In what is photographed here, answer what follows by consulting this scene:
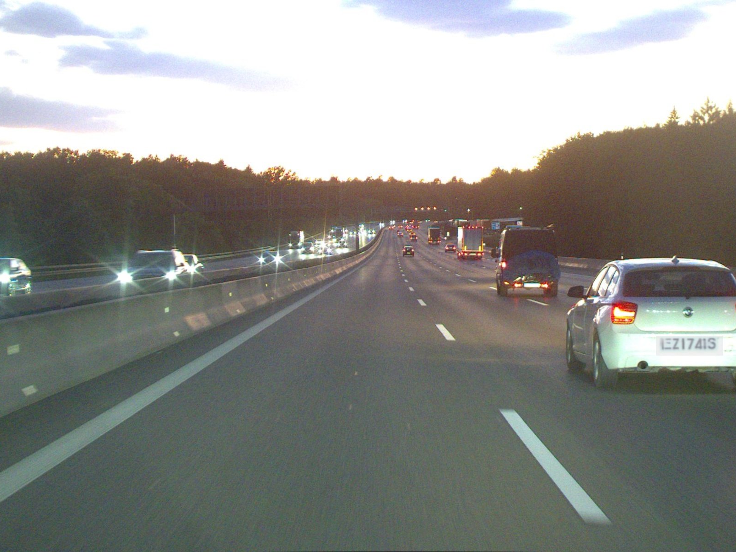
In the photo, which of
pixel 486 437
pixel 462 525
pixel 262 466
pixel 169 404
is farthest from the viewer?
pixel 169 404

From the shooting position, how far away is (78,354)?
17673 mm

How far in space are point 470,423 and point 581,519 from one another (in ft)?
15.9

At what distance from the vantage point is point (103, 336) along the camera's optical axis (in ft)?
63.2

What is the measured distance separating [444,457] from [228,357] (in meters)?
10.4

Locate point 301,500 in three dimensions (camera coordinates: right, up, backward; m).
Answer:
(-0.39, -1.32, -9.34)

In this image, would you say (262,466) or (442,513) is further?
(262,466)

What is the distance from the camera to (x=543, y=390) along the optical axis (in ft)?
54.3

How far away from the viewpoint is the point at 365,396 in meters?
15.9

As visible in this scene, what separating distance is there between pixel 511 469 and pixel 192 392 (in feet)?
20.4

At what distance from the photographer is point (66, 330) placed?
56.5 feet

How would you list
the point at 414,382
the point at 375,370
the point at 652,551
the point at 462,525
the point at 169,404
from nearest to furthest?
the point at 652,551 → the point at 462,525 → the point at 169,404 → the point at 414,382 → the point at 375,370

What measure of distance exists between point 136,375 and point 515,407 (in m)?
5.57

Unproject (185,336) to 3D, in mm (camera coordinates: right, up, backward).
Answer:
(-2910, -953, -25179)

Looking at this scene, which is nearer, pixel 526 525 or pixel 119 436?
pixel 526 525

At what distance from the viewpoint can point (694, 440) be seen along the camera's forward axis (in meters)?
12.3

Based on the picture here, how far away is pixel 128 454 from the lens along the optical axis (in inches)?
454

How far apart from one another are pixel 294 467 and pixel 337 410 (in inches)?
147

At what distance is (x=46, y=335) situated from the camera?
16362 millimetres

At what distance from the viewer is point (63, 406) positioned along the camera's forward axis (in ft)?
48.5

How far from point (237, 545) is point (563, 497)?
7.61ft

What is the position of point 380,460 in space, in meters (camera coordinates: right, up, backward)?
(0.09, -1.31, -11.26)

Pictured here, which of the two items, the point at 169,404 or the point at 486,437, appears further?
the point at 169,404
